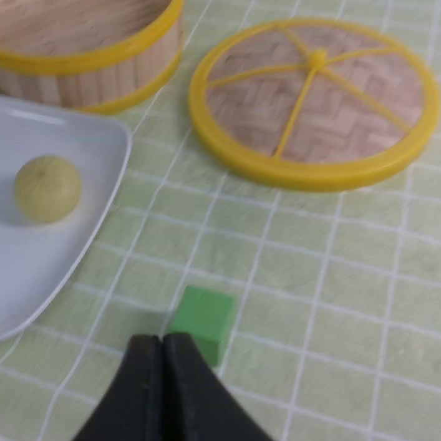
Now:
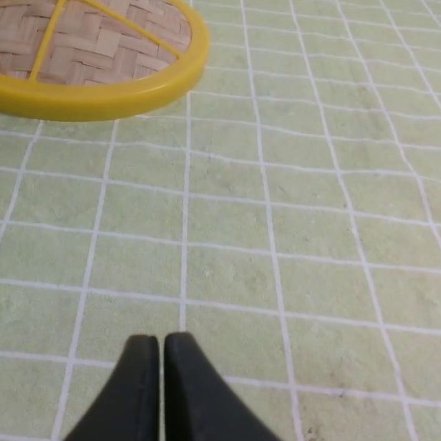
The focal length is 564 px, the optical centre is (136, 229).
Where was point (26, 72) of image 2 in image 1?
[273, 149]
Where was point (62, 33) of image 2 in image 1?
[306, 111]
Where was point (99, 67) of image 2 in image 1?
[332, 146]
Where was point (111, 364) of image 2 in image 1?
[319, 415]
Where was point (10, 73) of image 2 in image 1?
[260, 149]
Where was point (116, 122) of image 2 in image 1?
[341, 195]
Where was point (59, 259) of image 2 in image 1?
[287, 323]
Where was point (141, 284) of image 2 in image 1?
[347, 353]
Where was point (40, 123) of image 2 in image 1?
[278, 193]
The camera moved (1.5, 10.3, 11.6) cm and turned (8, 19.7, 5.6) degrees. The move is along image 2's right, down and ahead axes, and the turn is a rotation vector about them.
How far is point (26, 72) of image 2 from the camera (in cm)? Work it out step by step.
In image 1: (273, 149)
Lens distortion: small
With the camera's turn undone = (273, 149) rotated by (-8, -19.7, -5.6) degrees = (72, 227)
Parallax in y = 227 - 72 = 155 px
Pixels from centre = 227 - 229 = -2 px
Depth = (focal length * move down - pixels from centre * move ahead) / parallax = (564 * 10.3 - (-2) * 11.6) / 155 = (5809.2 - (-23.2)) / 155 = 5832.4 / 155 = 37.6 cm
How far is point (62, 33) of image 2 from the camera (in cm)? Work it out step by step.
In image 1: (306, 111)
Lens distortion: small
With the camera's turn undone = (306, 111) rotated by (-8, -19.7, -5.6) degrees = (98, 189)
Parallax in y = 189 - 33 = 156 px
Pixels from centre = 189 - 229 = -40 px
Depth = (focal length * move down - pixels from centre * move ahead) / parallax = (564 * 10.3 - (-40) * 11.6) / 156 = (5809.2 - (-464)) / 156 = 6273.2 / 156 = 40.2 cm
